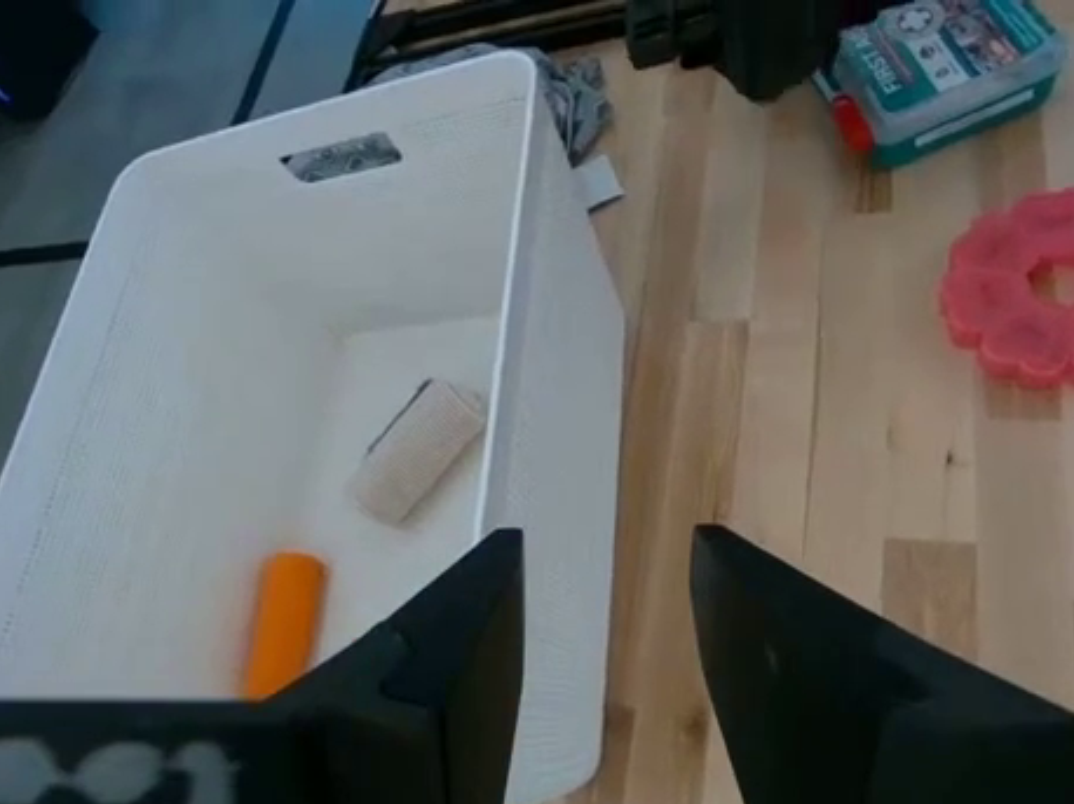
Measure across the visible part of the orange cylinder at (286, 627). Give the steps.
True size ≈ 4.4 cm
Endpoints: (253, 622), (315, 633)
Size in the image = sqrt((315 - 253)^2 + (633 - 622)^2) = 63 px
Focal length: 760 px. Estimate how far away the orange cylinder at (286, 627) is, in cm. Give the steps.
Depth = focal length * true size / size in the image = 760 * 4.4 / 63 = 53.1 cm
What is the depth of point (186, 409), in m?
0.523
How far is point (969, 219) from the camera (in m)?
0.487
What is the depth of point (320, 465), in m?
0.607
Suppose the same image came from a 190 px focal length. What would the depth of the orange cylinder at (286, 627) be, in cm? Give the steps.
Depth = focal length * true size / size in the image = 190 * 4.4 / 63 = 13.3 cm
